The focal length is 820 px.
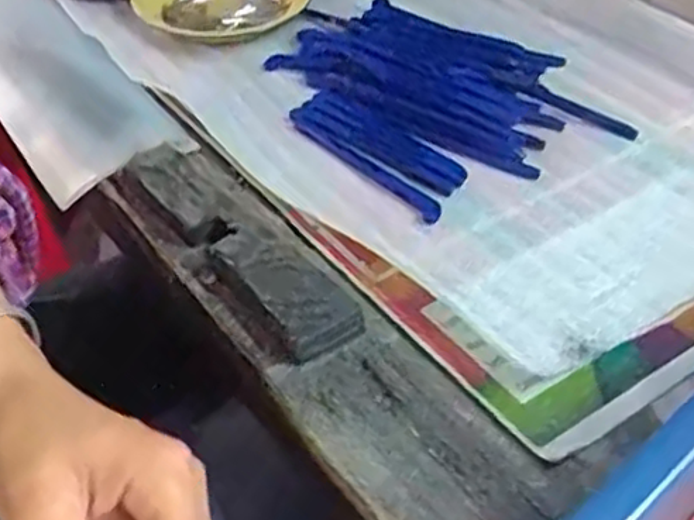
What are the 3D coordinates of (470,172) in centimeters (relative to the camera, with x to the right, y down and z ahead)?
(7.2, -5.1, 49.1)

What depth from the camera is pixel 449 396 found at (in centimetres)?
37.6

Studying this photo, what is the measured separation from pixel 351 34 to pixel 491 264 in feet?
0.745

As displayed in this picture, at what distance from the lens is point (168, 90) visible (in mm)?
537

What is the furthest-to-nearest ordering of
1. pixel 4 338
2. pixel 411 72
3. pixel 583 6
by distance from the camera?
pixel 583 6 → pixel 411 72 → pixel 4 338

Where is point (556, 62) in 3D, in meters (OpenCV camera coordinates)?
(0.138, -0.131, 0.560)

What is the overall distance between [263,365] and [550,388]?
131 mm

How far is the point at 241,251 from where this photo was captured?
408 millimetres

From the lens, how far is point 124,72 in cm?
55.2

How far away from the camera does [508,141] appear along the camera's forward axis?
51.1 cm

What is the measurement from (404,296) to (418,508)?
4.57 inches

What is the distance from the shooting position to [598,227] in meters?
0.460

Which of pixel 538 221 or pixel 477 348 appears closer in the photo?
pixel 477 348

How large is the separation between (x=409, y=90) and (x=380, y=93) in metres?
0.020

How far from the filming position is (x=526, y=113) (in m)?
0.535

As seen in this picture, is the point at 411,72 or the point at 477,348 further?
the point at 411,72

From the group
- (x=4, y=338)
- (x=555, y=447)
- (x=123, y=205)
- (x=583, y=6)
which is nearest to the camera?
(x=4, y=338)

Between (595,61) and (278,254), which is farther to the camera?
(595,61)

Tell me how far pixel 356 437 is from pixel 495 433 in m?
0.061

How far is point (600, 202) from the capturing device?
0.480 m

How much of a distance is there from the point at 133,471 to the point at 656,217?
32.8cm

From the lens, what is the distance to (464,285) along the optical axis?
16.48 inches

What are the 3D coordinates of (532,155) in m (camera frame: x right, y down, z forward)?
(0.110, -0.062, 0.502)
